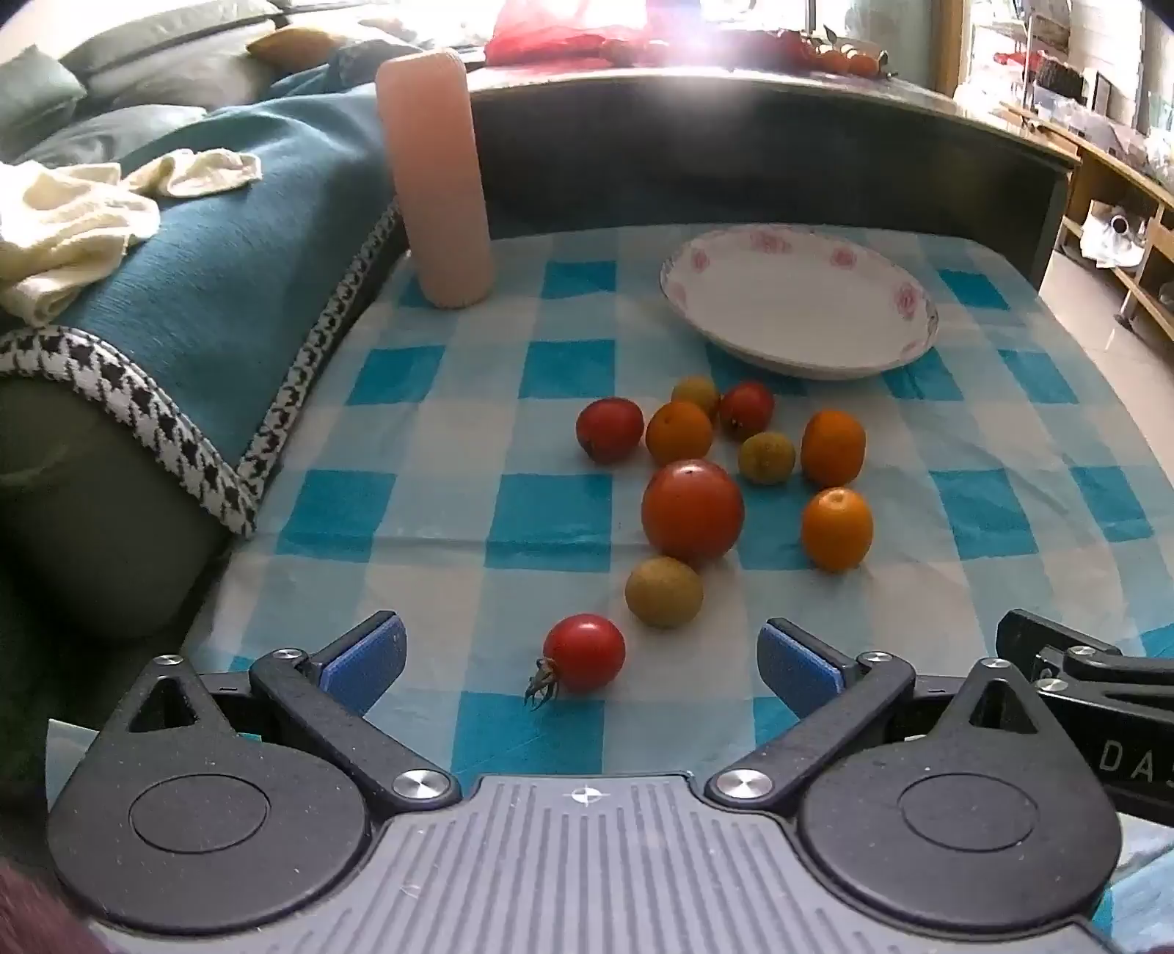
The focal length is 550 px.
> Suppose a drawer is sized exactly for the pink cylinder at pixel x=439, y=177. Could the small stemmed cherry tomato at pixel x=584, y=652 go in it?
yes
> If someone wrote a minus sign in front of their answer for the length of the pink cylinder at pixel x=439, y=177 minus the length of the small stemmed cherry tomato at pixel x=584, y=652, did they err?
yes
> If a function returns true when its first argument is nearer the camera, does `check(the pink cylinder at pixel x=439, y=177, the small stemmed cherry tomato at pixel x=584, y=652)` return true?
no
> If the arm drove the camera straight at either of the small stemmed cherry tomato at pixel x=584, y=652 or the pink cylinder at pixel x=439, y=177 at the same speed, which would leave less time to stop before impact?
the small stemmed cherry tomato
